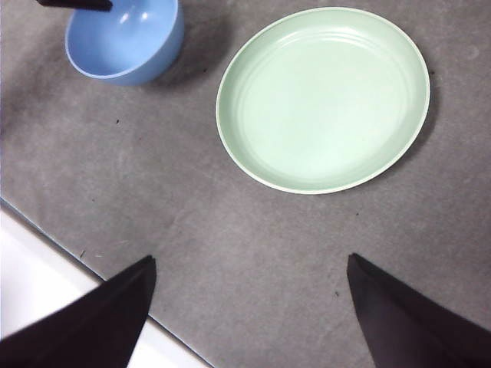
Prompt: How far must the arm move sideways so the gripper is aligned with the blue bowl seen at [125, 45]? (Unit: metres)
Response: 0.159 to the left

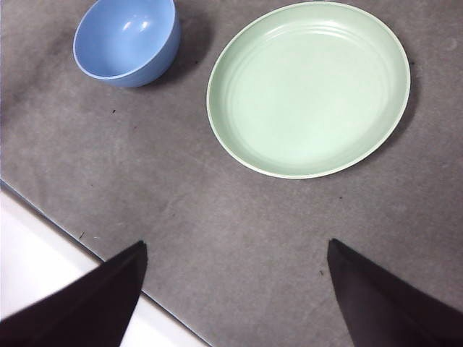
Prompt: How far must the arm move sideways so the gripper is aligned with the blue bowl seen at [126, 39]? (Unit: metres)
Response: 0.149 to the left

